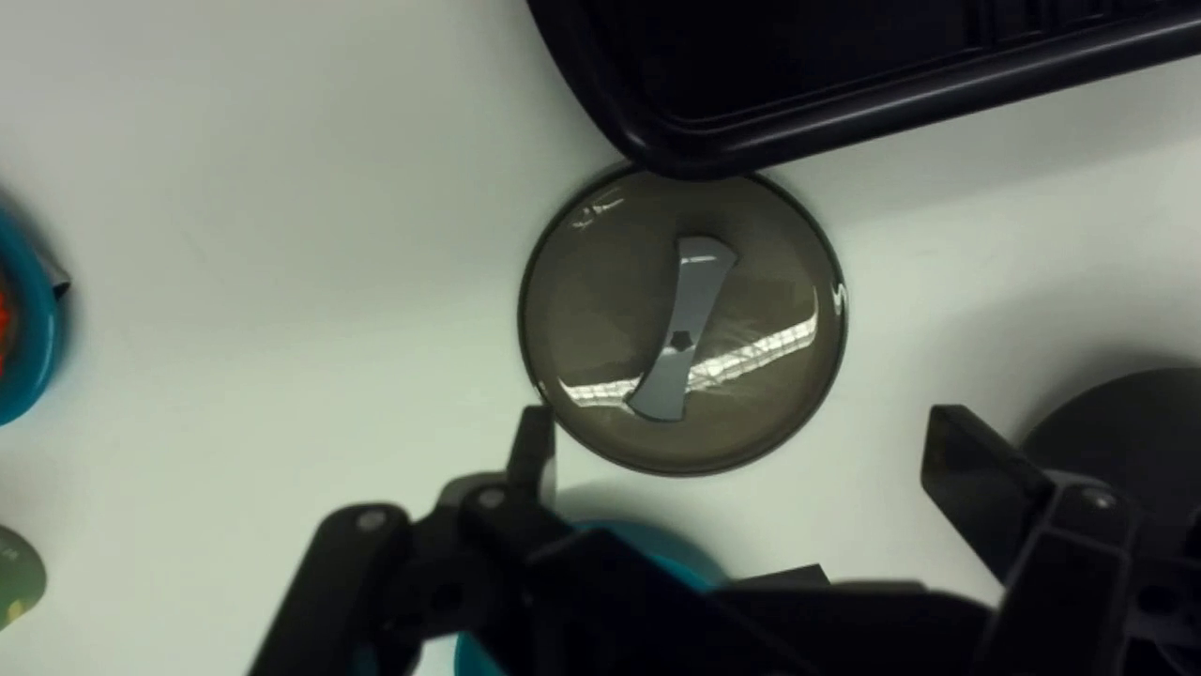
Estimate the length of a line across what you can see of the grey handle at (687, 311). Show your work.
Physical size ≈ 6.8 cm
Edge pixels: (654, 419), (710, 237)
Size in the image = √((710 − 654)² + (419 − 237)²) = 190 px
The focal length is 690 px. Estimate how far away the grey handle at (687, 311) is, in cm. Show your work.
Depth = focal length × physical size ÷ size in the image = 690 × 6.8 ÷ 190 = 24.7 cm
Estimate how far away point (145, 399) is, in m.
0.264
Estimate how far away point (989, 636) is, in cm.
7.6
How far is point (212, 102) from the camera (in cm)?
23.1
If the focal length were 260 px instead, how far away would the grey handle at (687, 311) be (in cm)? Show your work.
Depth = focal length × physical size ÷ size in the image = 260 × 6.8 ÷ 190 = 9.3 cm
